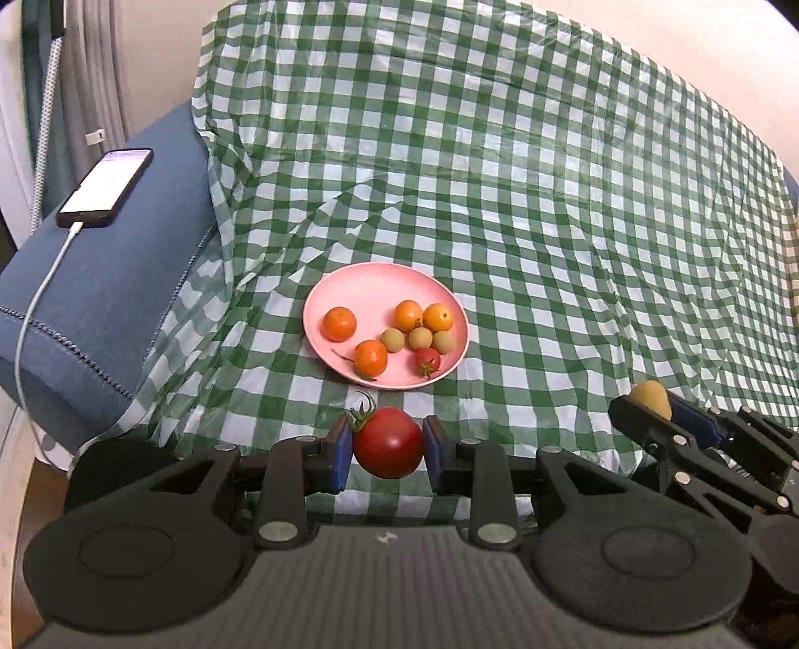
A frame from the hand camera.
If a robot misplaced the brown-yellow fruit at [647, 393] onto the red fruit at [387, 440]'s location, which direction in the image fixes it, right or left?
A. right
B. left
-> A.
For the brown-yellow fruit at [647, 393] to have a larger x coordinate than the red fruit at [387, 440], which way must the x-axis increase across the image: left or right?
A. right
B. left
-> A.
